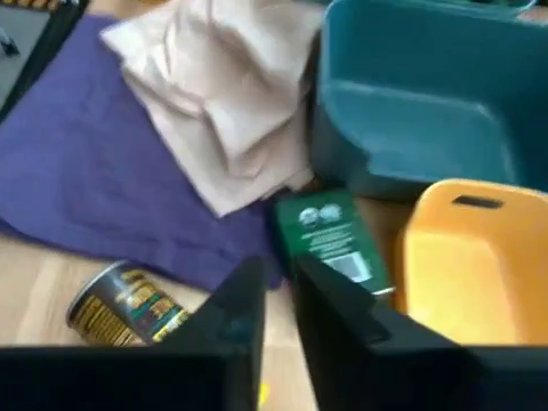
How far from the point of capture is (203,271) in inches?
9.69

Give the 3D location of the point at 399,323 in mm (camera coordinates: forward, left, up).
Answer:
(65, -21, -20)

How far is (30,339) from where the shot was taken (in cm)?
21.6

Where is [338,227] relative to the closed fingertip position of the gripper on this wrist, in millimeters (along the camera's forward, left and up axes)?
(143, -42, 3)

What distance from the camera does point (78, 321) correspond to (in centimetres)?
19.1

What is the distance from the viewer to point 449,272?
0.281m

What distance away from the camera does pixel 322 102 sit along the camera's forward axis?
0.233 meters

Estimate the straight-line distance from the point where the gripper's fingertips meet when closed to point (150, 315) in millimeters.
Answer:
116

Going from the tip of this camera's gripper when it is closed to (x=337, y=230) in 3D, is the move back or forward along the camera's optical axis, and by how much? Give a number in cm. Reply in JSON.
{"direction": "forward", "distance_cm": 14.2}

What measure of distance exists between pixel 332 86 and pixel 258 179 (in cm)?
12.8

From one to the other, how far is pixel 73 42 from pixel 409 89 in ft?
1.028

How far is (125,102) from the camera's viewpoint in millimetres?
302

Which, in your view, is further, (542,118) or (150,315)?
(542,118)

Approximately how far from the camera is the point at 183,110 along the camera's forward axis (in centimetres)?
29.6

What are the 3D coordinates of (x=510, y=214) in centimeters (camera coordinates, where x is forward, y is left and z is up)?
(26.7, -16.3, -0.6)

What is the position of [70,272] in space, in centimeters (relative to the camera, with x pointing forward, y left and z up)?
(23.8, 13.8, -4.5)

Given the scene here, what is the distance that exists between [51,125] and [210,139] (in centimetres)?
12.4

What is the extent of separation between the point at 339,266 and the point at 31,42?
5.218 ft

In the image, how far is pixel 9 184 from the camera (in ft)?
0.759

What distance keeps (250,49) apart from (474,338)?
0.877ft

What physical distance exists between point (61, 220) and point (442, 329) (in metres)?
0.272

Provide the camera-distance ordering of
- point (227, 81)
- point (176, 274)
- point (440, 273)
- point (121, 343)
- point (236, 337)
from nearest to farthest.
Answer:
point (236, 337) → point (121, 343) → point (176, 274) → point (440, 273) → point (227, 81)

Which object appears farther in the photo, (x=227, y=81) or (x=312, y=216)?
(x=227, y=81)

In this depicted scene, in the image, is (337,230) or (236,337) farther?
(337,230)

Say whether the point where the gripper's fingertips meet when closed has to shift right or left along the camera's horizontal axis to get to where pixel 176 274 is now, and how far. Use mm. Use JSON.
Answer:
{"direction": "left", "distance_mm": 66}

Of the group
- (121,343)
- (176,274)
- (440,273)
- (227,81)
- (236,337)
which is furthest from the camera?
(227,81)

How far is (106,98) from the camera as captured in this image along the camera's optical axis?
29.9 centimetres
